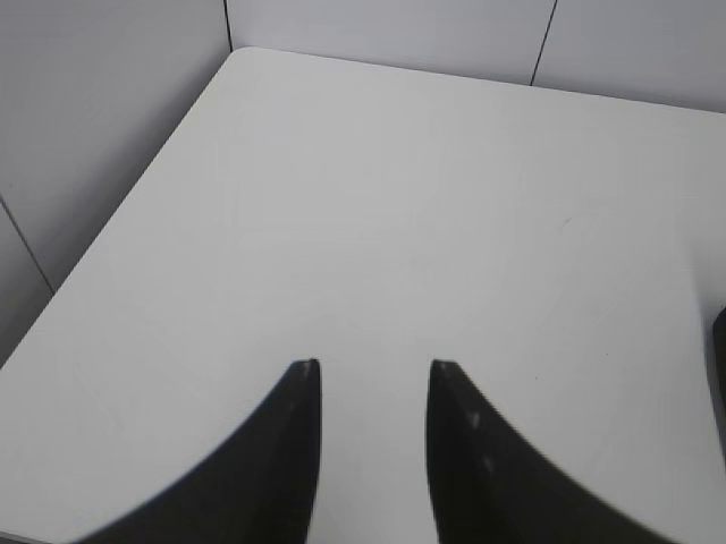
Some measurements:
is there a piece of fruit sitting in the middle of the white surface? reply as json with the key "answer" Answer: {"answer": "no"}
depth of the surface at (463, 142)
I need it in m. Answer: 0.588 m
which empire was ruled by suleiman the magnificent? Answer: the ottoman empire
How far is the surface at (420, 34) located from the spot at (720, 363)? I need it in m. Answer: 0.479 m
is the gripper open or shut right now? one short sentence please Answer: the gripper is open, with a gap between its two fingers.
What's the camera depth reading for the spot at (720, 363)? I need it in m. Answer: 0.394 m
How much is the distance from the surface at (253, 227) to the surface at (361, 146)? I need it in m. Answer: 0.159 m
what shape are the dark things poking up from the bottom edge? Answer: tapered, like wedges
